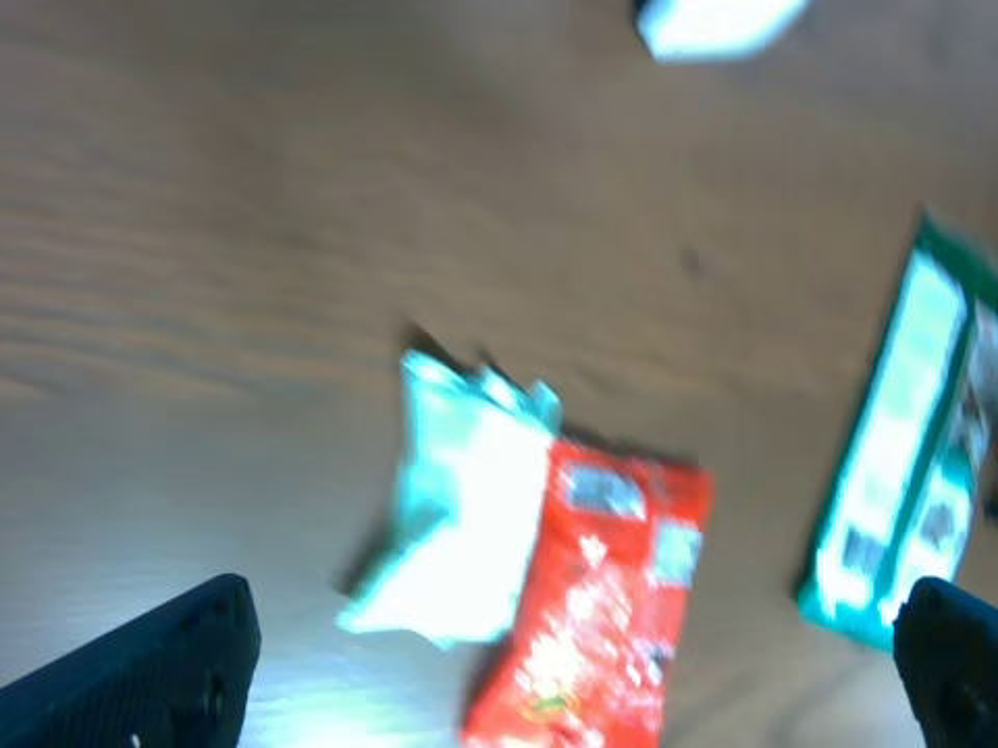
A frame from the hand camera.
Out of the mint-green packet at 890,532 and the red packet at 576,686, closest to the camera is the red packet.
